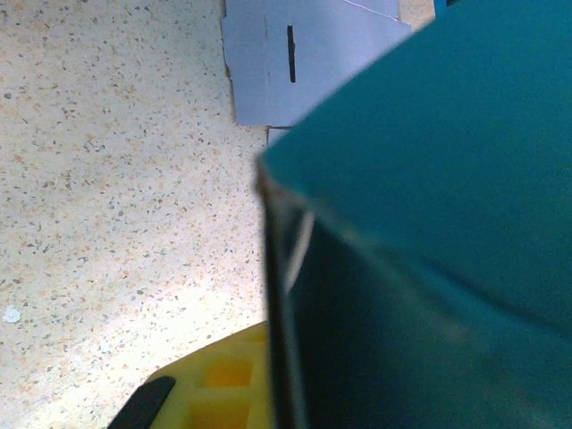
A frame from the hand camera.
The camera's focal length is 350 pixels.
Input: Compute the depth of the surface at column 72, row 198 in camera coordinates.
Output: Approx. 21.6cm.
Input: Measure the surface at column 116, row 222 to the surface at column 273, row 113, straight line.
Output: Approx. 15.9cm.
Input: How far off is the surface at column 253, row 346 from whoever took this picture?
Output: Approx. 7.5cm.
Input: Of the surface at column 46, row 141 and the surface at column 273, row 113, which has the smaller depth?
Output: The surface at column 46, row 141.
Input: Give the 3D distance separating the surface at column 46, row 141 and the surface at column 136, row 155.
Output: Approx. 5.3cm.
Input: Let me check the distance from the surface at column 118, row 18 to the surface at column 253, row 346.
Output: Approx. 24.4cm.
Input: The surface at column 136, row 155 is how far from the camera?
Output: Approx. 24.2cm.
